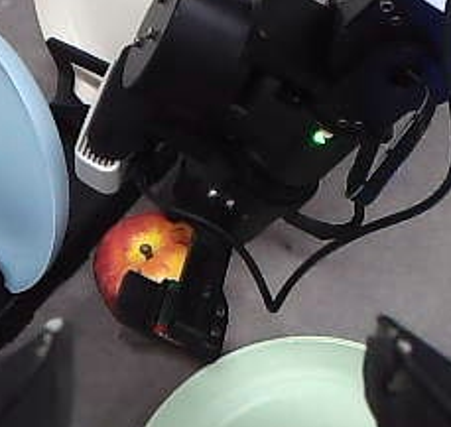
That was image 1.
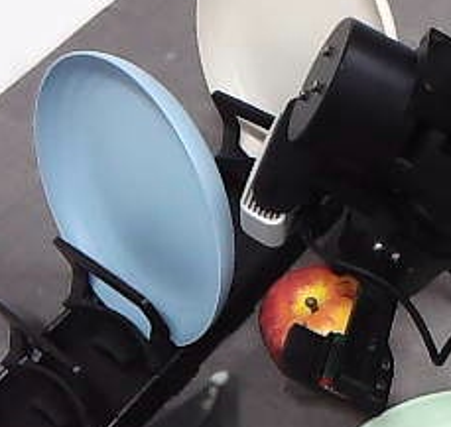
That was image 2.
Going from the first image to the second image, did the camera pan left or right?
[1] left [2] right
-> 1
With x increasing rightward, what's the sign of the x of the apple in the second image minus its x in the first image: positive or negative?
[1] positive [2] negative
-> 1
